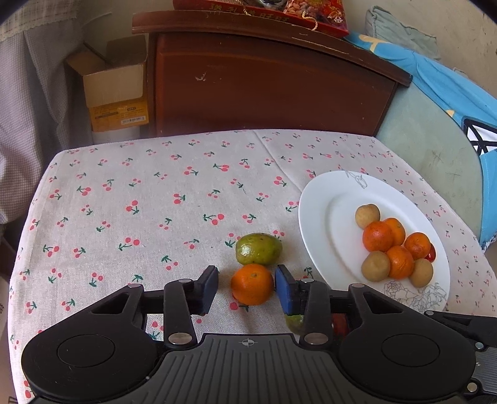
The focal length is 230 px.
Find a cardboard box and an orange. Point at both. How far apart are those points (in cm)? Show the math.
Cardboard box: at (114, 79), depth ≈ 31.9 cm
Orange: at (252, 286), depth ≈ 14.8 cm
Gap in the image plane ≈ 38.6 cm
Depth gap = 31.9 − 14.8 = 17.1 cm
Straight-line distance = √(gap in the image plane² + depth gap²) = √(38.6² + 17.1²) = 42.2 cm
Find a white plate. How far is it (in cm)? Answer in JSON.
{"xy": [330, 199], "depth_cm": 24.1}
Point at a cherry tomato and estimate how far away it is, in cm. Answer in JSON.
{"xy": [432, 254], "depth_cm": 19.8}
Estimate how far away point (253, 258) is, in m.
0.17
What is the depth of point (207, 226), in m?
0.20
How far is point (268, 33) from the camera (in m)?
0.23
